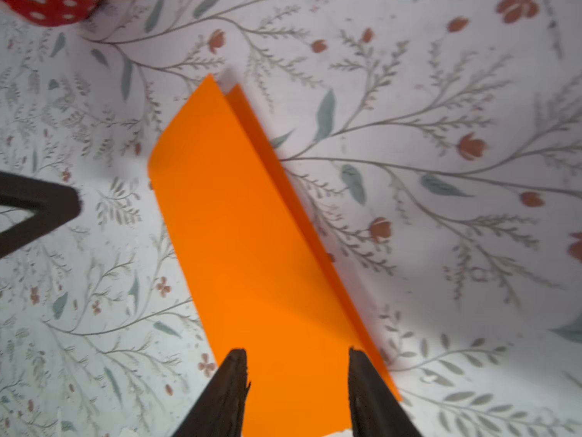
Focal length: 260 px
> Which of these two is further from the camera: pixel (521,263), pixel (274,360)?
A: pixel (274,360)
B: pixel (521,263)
A
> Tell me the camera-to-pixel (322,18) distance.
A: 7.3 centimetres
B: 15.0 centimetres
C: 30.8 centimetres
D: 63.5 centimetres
B
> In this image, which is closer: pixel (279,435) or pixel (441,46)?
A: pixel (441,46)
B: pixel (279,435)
A
